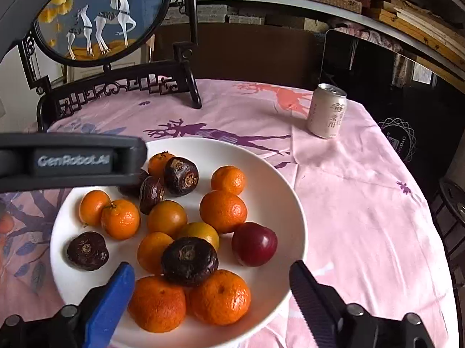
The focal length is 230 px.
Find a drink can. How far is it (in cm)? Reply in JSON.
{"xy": [328, 101], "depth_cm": 31.5}
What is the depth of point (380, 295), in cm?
17.1
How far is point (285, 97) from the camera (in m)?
0.479
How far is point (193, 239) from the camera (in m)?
0.168
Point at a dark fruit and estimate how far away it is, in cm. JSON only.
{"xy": [189, 259], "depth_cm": 15.6}
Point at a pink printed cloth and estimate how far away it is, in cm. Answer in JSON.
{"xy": [375, 246], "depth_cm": 20.9}
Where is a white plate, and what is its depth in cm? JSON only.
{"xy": [272, 203], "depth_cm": 23.5}
